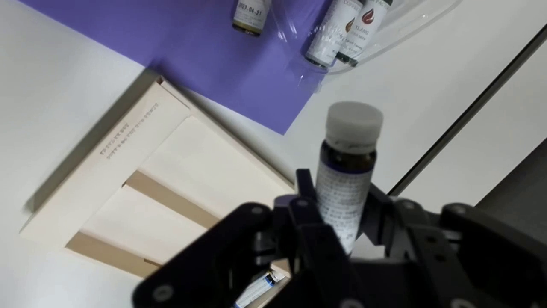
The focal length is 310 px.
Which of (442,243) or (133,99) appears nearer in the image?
(442,243)

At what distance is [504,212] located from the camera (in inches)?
20.11

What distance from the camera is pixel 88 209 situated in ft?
0.881

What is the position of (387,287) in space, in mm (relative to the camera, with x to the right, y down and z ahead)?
(31, 36, 86)

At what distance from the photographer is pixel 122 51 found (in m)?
0.242

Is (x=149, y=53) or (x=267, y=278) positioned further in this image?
(x=267, y=278)

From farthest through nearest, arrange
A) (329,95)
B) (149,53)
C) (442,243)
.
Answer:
1. (329,95)
2. (149,53)
3. (442,243)

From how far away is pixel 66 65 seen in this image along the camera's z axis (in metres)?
0.235

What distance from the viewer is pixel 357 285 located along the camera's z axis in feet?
0.247

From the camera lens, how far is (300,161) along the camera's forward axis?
35.0 centimetres

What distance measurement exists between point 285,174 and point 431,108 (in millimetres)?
189

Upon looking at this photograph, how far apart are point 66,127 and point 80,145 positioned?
0.018 meters

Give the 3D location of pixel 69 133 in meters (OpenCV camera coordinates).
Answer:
(-0.170, -0.018, 0.260)

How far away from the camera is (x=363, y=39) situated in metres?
0.267

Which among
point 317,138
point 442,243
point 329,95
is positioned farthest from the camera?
point 317,138

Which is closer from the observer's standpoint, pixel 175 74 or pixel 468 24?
pixel 175 74

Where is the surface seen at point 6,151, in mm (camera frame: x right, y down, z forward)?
(-215, -4, 252)

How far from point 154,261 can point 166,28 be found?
0.244 meters

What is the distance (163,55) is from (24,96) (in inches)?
4.19

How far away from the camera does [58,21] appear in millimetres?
220

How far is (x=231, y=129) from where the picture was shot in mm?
304

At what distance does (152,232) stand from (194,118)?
0.133 metres

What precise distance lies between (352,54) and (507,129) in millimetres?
298
